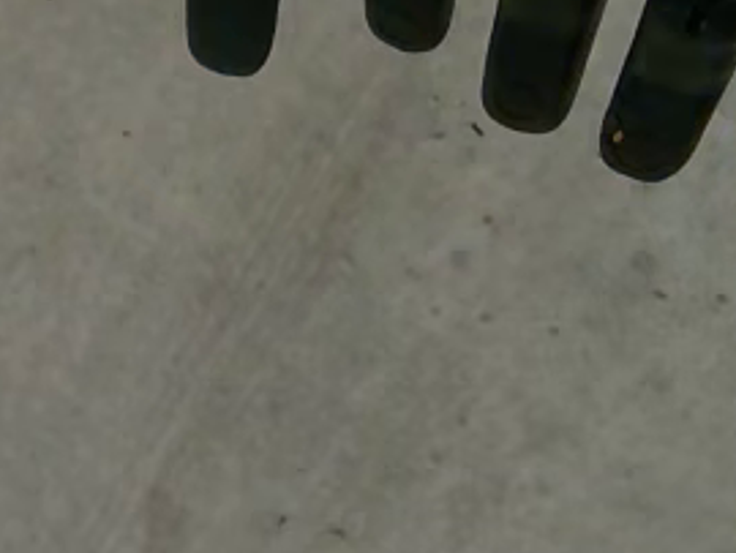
depth to the surface at (1,189): 76.8 centimeters
the surface at (312,88) observed depth: 71.9 centimeters
range the surface at (55,548) to the surface at (265,104): 33.8 centimeters
the surface at (55,548) depth value: 72.2 centimeters
range the surface at (312,88) to the surface at (1,189): 24.0 centimeters
